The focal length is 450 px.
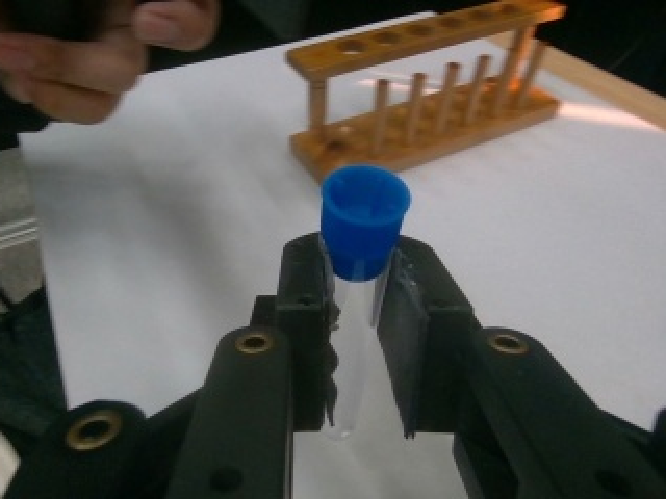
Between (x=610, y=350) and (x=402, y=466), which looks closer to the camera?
(x=402, y=466)

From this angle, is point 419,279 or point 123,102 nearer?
point 419,279

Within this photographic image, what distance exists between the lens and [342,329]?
0.090 metres

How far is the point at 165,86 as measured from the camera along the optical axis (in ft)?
1.471

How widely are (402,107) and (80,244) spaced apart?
0.920 ft

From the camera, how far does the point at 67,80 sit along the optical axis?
0.175m

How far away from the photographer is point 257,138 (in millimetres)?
386

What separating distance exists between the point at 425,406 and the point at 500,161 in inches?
12.95

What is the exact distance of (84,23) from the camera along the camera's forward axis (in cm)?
18.2

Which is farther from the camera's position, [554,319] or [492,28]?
[492,28]

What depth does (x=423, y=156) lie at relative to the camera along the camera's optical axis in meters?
0.359

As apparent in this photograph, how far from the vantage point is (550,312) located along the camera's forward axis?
27.0 centimetres

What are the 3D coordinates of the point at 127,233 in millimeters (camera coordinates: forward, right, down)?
(304, -141, -11)

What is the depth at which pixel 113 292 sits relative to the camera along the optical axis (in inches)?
10.63

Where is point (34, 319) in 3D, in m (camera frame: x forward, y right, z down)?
(0.308, -0.212, 0.049)

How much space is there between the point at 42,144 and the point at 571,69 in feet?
1.835

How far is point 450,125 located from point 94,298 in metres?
0.295
